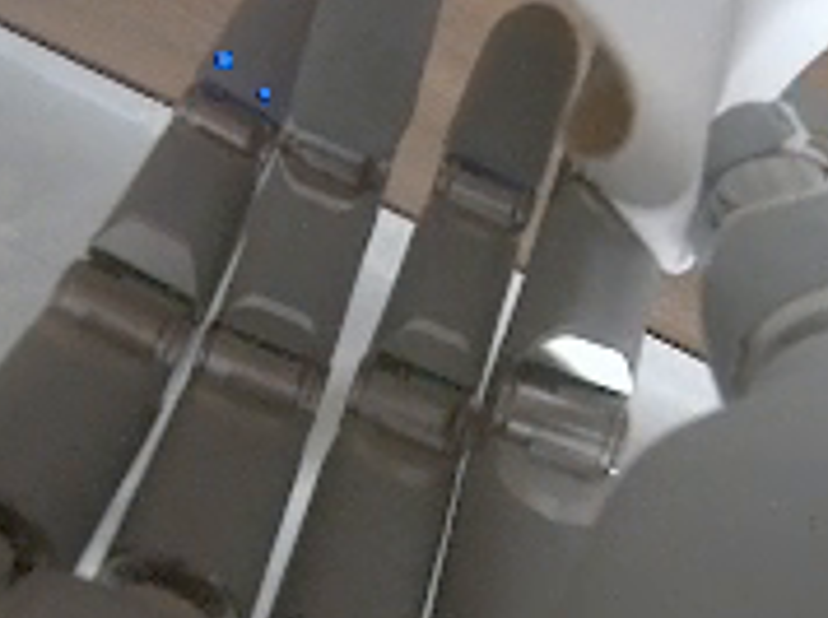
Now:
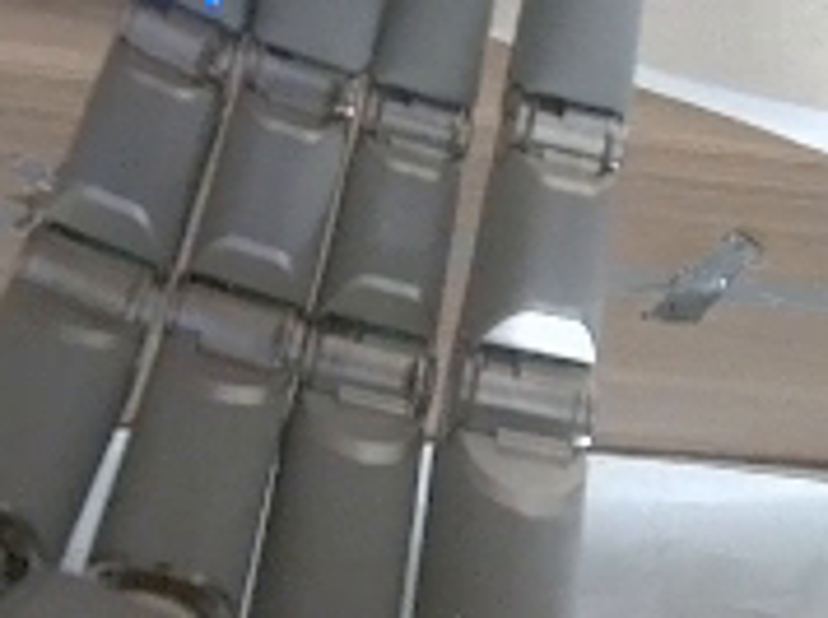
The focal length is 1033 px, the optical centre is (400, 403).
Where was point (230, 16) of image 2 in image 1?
moved
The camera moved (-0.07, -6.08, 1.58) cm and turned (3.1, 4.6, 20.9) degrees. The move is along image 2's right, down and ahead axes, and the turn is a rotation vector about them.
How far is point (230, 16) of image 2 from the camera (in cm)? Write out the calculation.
In image 1: it moved, so can't triangulate
Estimated depth: about 10.8 cm
